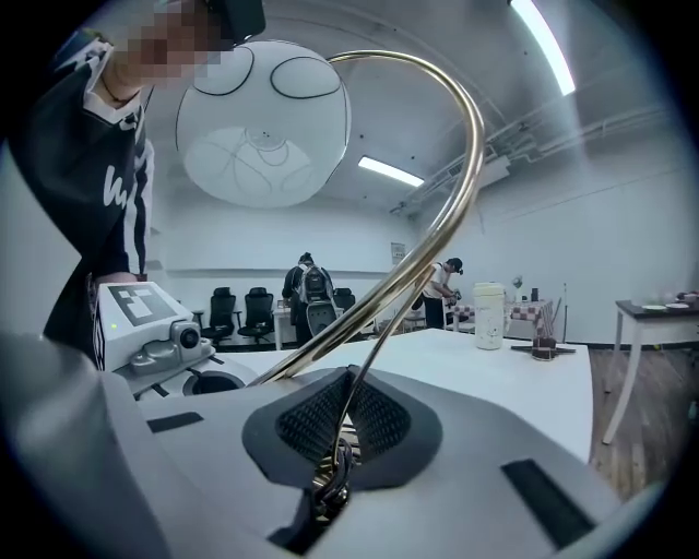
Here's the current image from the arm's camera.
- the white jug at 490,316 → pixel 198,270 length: 3.7 m
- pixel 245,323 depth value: 2.6 m
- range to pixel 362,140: 2.1 m
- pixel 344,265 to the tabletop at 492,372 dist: 3.2 m
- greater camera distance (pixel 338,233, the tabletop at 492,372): Pixel 338,233
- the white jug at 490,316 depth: 0.4 m
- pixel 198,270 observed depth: 2.3 m
